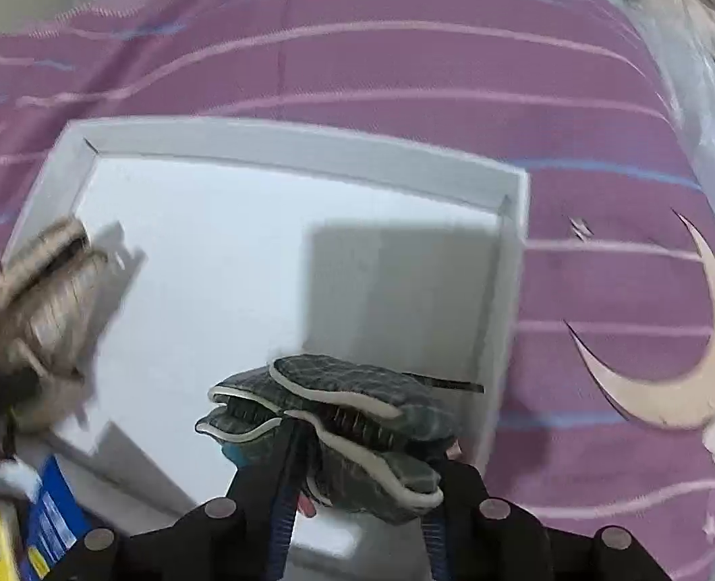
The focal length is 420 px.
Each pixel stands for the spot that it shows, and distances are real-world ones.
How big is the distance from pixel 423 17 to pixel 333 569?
288mm

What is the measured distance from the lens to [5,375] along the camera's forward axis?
0.415ft

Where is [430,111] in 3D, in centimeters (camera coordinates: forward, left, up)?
(19.4, -3.7, 9.2)

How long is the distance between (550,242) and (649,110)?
11.3cm

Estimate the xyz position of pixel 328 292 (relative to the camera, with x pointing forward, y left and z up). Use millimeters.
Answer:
(190, 13, -1)

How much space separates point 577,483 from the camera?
14.7cm

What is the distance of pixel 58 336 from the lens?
15.5 centimetres

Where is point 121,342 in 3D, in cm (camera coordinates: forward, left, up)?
(19.1, 12.4, -2.5)

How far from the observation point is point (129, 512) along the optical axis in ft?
0.497

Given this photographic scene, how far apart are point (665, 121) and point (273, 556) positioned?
0.272 meters

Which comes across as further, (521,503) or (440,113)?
(440,113)

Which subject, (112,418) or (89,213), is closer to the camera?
(112,418)

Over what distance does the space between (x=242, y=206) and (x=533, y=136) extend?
154 millimetres

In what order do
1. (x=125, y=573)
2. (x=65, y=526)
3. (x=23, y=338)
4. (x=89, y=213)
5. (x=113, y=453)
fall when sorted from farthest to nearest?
(x=89, y=213), (x=113, y=453), (x=23, y=338), (x=65, y=526), (x=125, y=573)

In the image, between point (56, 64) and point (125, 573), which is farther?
point (56, 64)

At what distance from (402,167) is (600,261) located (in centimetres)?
10.4

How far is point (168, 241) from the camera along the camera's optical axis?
20.4cm

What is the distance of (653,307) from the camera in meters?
0.162

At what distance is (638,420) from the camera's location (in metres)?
0.149

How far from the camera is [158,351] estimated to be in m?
0.188

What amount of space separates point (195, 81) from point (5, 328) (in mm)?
169

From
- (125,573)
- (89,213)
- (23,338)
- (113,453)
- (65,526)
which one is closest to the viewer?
(125,573)

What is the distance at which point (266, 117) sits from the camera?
205 mm
